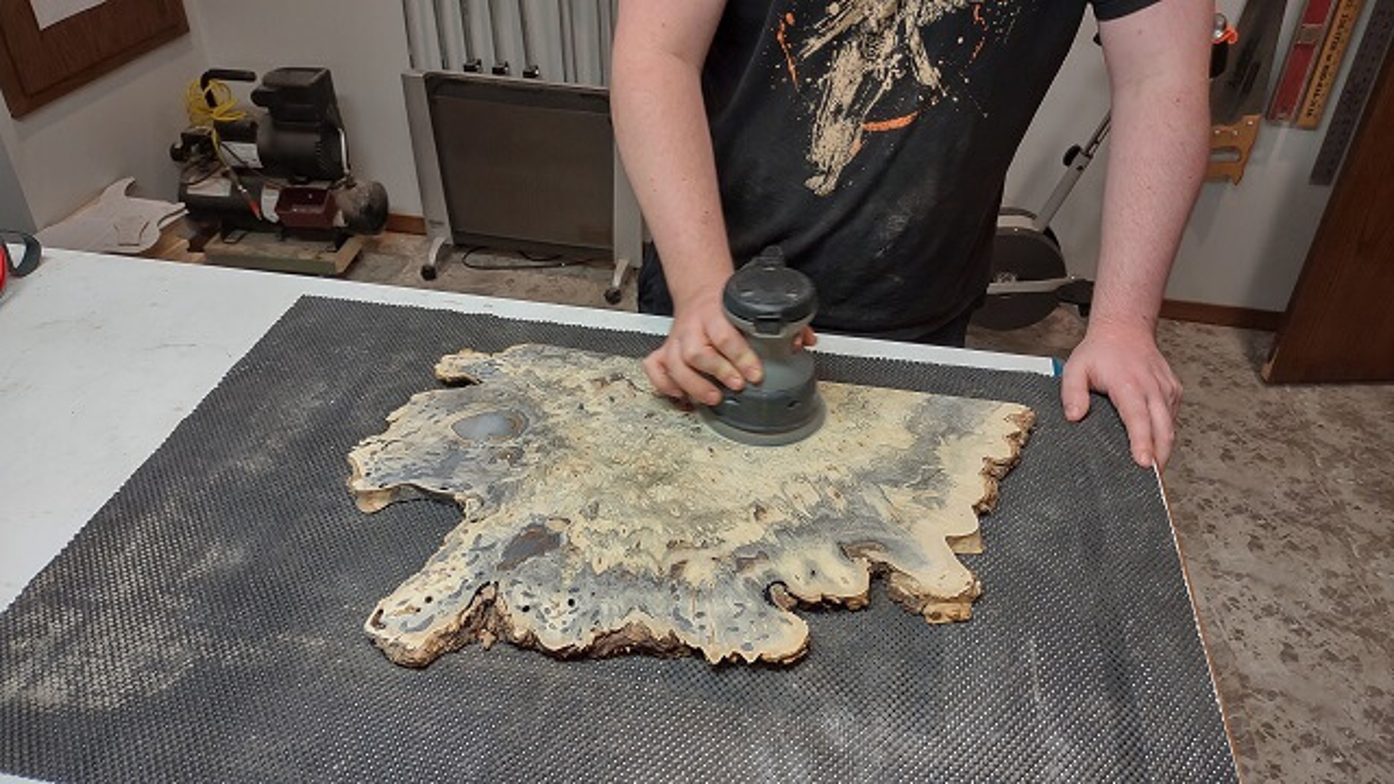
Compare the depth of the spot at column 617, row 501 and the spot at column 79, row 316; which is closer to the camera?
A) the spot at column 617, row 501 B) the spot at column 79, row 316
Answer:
A
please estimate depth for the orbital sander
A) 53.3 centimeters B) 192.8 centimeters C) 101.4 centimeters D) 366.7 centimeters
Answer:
C
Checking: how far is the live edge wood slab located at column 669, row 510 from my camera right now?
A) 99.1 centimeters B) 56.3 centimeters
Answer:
A
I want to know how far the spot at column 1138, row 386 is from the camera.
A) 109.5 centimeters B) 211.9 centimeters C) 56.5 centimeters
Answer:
A
